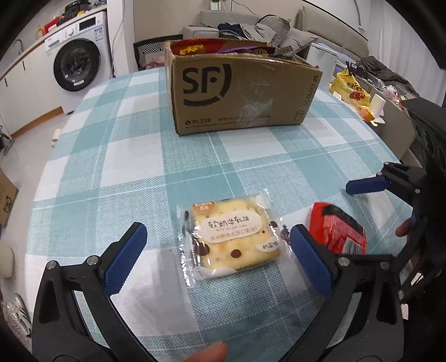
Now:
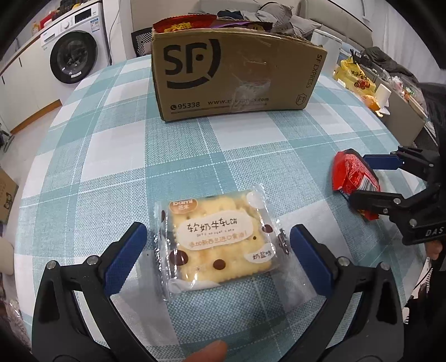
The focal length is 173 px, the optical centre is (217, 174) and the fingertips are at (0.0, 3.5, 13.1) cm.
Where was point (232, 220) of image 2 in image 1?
[244, 218]
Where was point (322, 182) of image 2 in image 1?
[317, 188]
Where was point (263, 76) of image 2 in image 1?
[267, 96]
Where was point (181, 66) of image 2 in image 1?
[197, 86]
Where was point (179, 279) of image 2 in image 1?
[203, 267]
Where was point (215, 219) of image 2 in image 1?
[230, 217]
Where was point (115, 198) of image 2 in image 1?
[137, 202]
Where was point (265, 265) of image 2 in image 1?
[273, 254]
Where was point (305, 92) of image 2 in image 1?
[302, 109]
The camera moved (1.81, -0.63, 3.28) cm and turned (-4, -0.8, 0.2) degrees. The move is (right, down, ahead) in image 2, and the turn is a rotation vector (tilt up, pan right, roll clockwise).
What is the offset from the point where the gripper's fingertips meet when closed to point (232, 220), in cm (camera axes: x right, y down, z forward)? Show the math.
Same point in image 1: (244, 218)
Lens distortion: small
Corrected for the turn = (244, 218) rotated by (4, 0.8, -0.2) degrees = (246, 205)
Disparity in y = 205 − 220 = -15 px
Pixels from centre = 205 − 174 = 31 px
Depth = (focal length × move down − pixels from centre × move ahead) ÷ disparity = (173 × (-0.63) − 31 × 3.28) ÷ (-15) = (-108.99 − 101.68) ÷ (-15) = -210.67 ÷ (-15) = 14.0 cm
Right of the camera ≈ 1.2 cm
Down from the camera ≈ 3.9 cm
Offset = (right, down, depth) − fingertips = (1.2, 3.9, 14.0) − (0.0, 3.5, 13.1) = (1.2, 0.4, 0.9) cm
Between the fingers? maybe
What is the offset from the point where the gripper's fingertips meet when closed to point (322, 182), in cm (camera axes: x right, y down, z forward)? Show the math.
Same point in image 1: (317, 188)
Lens distortion: too large to triangulate
Depth ≈ 19.5 cm
Right of the camera ≈ 13.7 cm
Down from the camera ≈ 1.0 cm
Offset = (right, down, depth) − fingertips = (13.7, 1.0, 19.5) − (0.0, 3.5, 13.1) = (13.7, -2.5, 6.4) cm
Between the fingers? no
